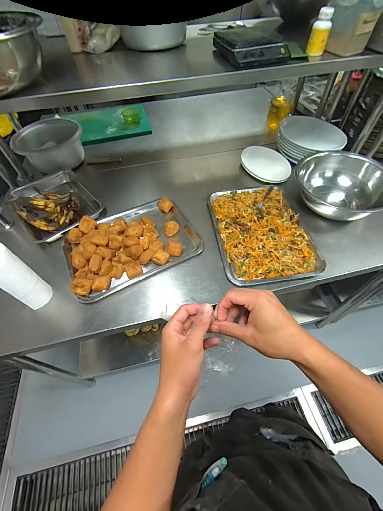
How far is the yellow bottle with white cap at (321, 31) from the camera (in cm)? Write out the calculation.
Edges: (328, 5), (311, 57)
Actual size: about 15.0 cm
Apparent size = sqrt((328 - 311)^2 + (57 - 5)^2) = 55 px
Focal length: about 230 px
Distance = focal length * actual size / apparent size = 230 * 15.0 / 55 = 62.7 cm
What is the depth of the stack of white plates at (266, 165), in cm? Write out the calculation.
Edges: (241, 153), (290, 175)
Actual size: about 23.6 cm
Apparent size = sqrt((290 - 241)^2 + (175 - 153)^2) = 54 px
Distance = focal length * actual size / apparent size = 230 * 23.6 / 54 = 100.5 cm
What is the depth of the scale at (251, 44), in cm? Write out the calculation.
Edges: (216, 51), (285, 41)
Actual size: about 20.4 cm
Apparent size = sqrt((285 - 216)^2 + (51 - 41)^2) = 70 px
Distance = focal length * actual size / apparent size = 230 * 20.4 / 70 = 67.0 cm
